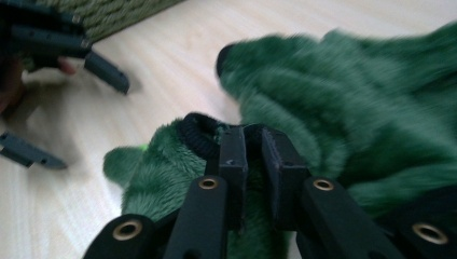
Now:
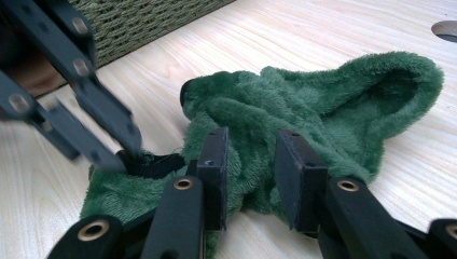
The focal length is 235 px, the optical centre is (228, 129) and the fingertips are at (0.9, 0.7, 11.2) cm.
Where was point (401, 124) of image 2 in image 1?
out of view
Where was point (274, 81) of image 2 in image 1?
[346, 50]
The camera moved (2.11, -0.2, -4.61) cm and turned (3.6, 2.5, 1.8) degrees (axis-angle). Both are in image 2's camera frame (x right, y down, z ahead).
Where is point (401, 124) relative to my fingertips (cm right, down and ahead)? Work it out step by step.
In image 1: out of view, so can't triangulate
Estimated depth ≈ 16.8 cm
Right of the camera = (x - centre x) * depth / focal length = (401 - 228) * 16.8 / 235 = 12.4 cm
Down from the camera = (y - centre y) * depth / focal length = (124 - 129) * 16.8 / 235 = -0.4 cm
Offset = (right, down, depth) - fingertips = (12.4, -0.4, 16.8) - (0.9, 0.7, 11.2) = (11.5, -1.1, 5.6) cm
Between the fingers? no
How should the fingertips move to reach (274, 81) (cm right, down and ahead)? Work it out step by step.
In image 1: (346, 50)
Lens distortion: small
With the camera's turn undone = (346, 50) rotated by (-3.6, -2.5, -1.8) degrees = (329, 64)
Parallax in x = 329 - 274 = 55 px
Pixels from centre = 329 - 228 = 101 px
Depth = (focal length * move right - pixels from centre * move ahead) / parallax = (235 * 2.11 - 101 * (-4.61)) / 55 = (495.85 - (-465.61)) / 55 = 961.46 / 55 = 17.5 cm
Right of the camera = (x - centre x) * depth / focal length = (274 - 228) * 17.5 / 235 = 3.4 cm
Down from the camera = (y - centre y) * depth / focal length = (81 - 129) * 17.5 / 235 = -3.6 cm
Offset = (right, down, depth) - fingertips = (3.4, -3.6, 17.5) - (0.9, 0.7, 11.2) = (2.5, -4.3, 6.3) cm
Between the fingers? no
